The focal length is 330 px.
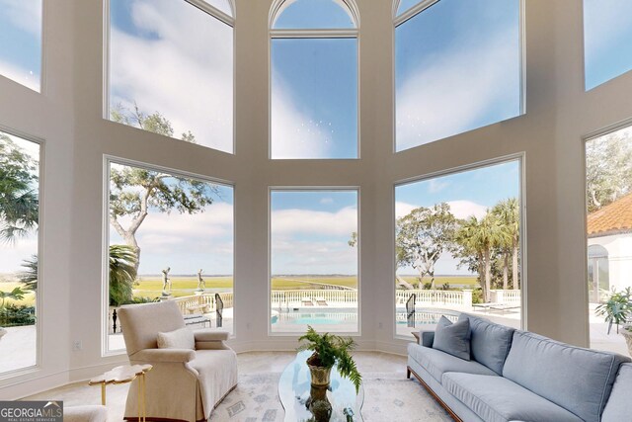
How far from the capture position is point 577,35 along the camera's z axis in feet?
11.7

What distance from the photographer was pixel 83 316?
3.86 metres

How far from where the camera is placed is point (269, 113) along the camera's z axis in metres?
5.40

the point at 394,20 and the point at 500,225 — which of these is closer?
the point at 500,225

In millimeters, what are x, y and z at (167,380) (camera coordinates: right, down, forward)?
(-1262, 1442, 2764)

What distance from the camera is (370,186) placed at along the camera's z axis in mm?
5301

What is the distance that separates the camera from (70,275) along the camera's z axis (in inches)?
150

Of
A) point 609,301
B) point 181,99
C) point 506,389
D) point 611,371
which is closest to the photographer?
point 611,371

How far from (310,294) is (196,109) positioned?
135 inches

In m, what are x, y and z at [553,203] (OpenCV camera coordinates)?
(2.70, -0.09, 3.70)

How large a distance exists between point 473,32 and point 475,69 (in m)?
0.53

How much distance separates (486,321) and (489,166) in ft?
6.75

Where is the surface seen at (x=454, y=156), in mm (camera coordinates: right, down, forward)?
(1937, -758, 4543)

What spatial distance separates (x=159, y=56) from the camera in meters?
4.72

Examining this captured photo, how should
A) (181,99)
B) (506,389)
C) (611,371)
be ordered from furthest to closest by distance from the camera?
(181,99)
(506,389)
(611,371)

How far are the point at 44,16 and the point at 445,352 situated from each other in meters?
5.80

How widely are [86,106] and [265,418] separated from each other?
13.5 feet

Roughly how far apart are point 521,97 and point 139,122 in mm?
5027

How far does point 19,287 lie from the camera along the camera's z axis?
11.4ft

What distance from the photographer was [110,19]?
429 centimetres

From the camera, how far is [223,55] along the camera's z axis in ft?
17.4

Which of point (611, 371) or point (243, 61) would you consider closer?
point (611, 371)

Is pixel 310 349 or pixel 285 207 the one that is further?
pixel 285 207
